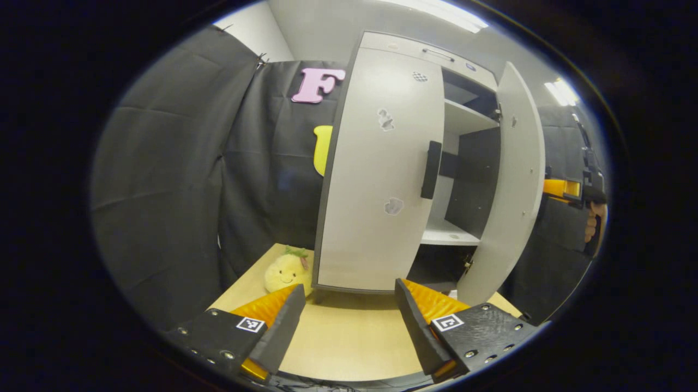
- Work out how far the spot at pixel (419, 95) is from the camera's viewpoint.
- 0.353 m
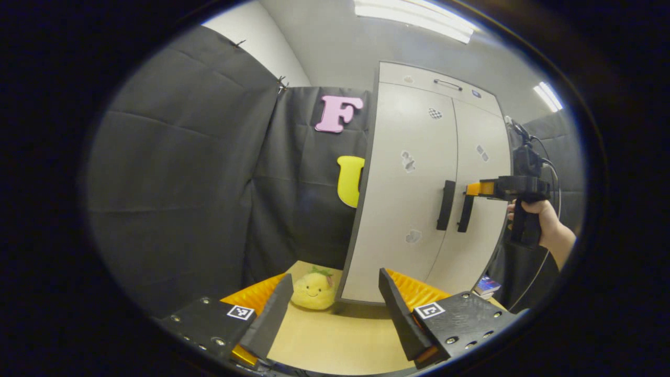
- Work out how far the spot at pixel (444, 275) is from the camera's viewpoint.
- 0.395 m
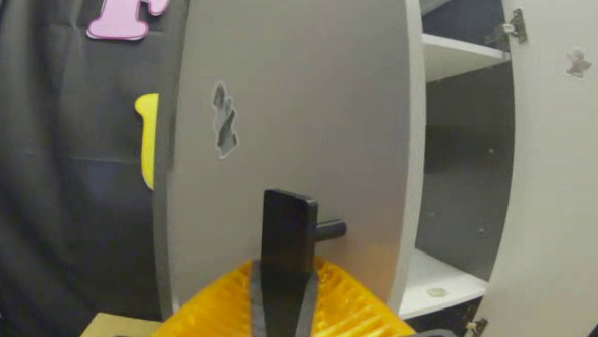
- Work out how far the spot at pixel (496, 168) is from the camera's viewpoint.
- 0.394 m
